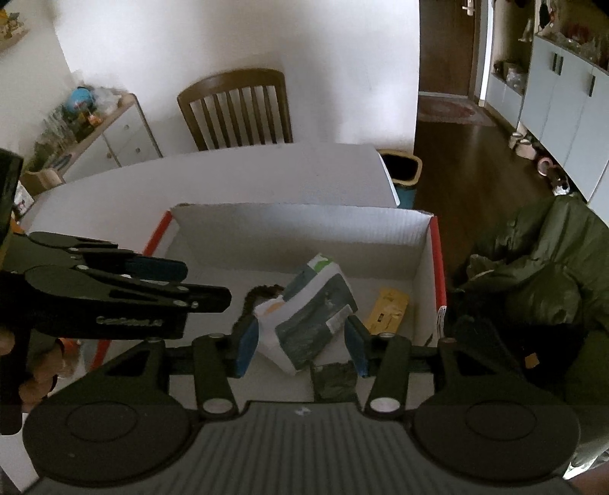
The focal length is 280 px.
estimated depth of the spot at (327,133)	1225 mm
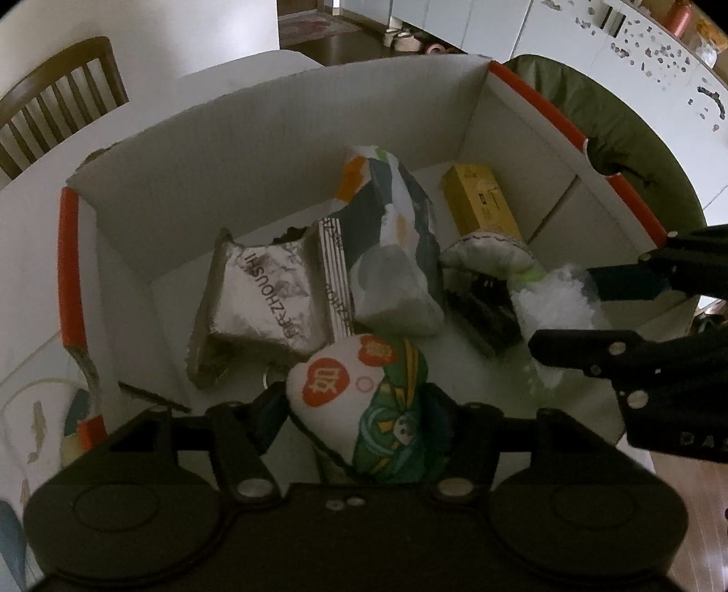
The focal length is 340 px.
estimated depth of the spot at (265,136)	166 mm
